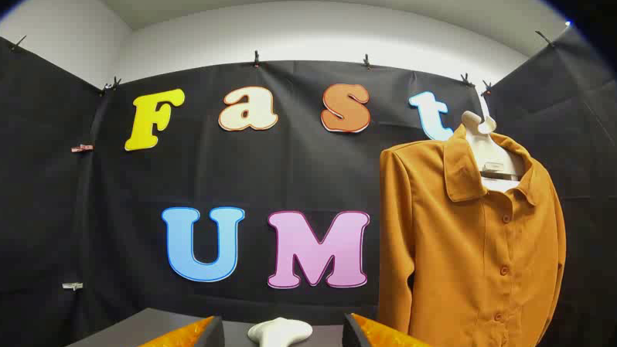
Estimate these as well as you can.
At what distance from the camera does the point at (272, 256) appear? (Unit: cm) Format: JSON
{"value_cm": 84.8}
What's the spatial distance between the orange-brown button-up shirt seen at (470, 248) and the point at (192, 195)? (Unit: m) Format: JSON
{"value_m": 0.886}
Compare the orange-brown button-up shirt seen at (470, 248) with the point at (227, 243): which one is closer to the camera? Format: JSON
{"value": "orange-brown button-up shirt seen at (470, 248)"}
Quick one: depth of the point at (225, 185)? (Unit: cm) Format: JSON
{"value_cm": 89.3}
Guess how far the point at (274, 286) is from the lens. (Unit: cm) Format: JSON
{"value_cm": 82.3}
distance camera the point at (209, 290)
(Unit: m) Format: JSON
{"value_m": 0.800}
